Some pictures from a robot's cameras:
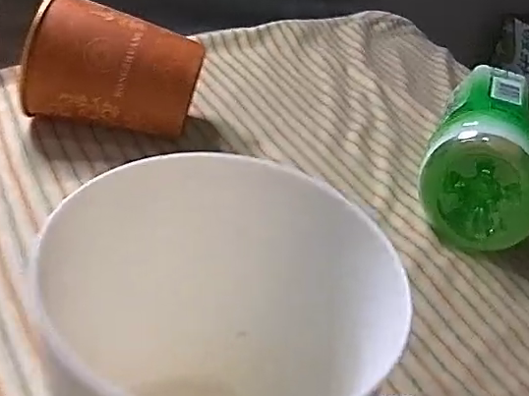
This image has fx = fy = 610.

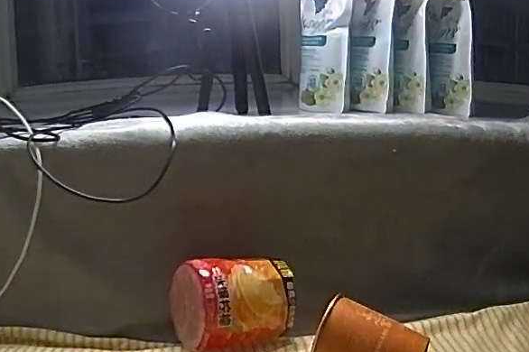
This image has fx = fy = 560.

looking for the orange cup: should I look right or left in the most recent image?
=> Right.
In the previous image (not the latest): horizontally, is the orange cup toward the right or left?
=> Left.
